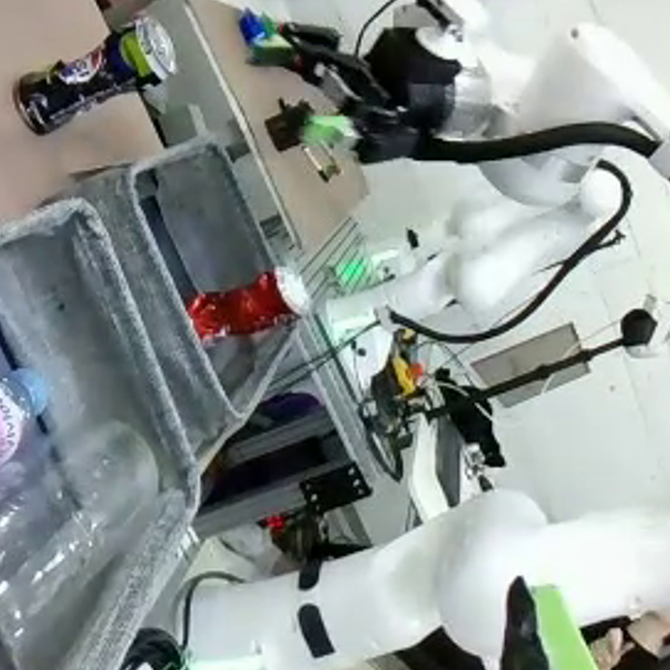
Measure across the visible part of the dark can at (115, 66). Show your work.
Physical size ≈ 13.9 cm
Endpoints: (21, 114), (169, 40)
Apparent size = √((169 − 21)² + (114 − 40)²) = 165 px
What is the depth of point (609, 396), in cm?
336.8
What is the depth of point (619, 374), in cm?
332.5
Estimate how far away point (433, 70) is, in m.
0.71
